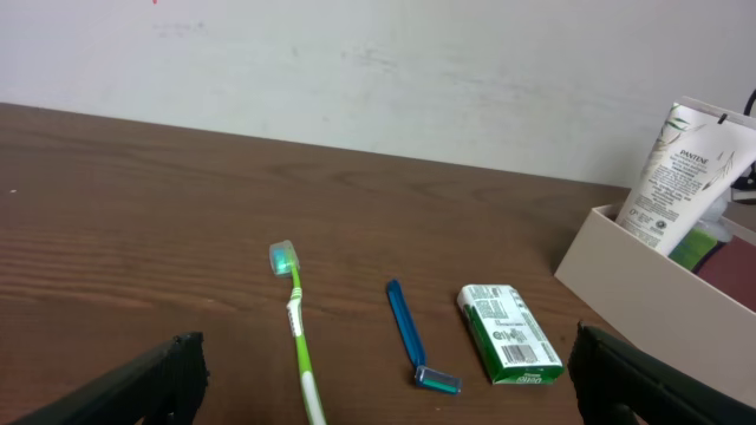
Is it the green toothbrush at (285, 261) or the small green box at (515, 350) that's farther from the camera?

green toothbrush

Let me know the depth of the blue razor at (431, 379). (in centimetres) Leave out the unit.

27.4

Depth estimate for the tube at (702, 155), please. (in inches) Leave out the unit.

12.0

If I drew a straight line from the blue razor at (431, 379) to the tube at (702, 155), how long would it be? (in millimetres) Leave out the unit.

280

